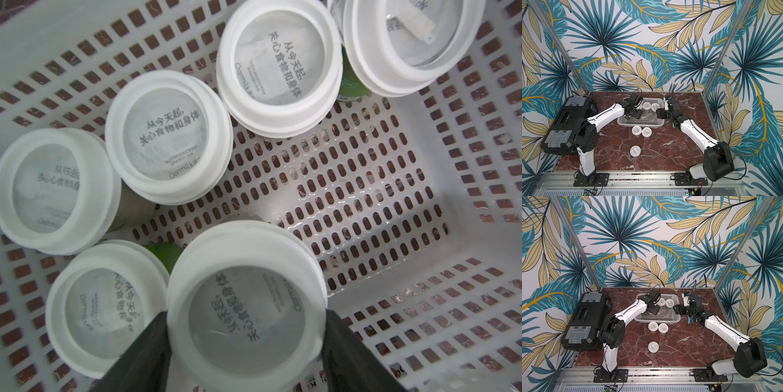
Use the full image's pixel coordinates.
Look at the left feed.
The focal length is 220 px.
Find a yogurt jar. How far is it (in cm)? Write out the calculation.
Pixel: (246, 306)
Endpoints: (167, 306), (327, 306)
Apparent span = 327 - 167 = 160 px
Real span: about 6.1 cm
Distance from the camera = focal length * real span / apparent span = 220 * 6.1 / 160 = 8.4 cm
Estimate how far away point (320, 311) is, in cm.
8.4
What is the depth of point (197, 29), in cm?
13.5
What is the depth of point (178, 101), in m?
0.125
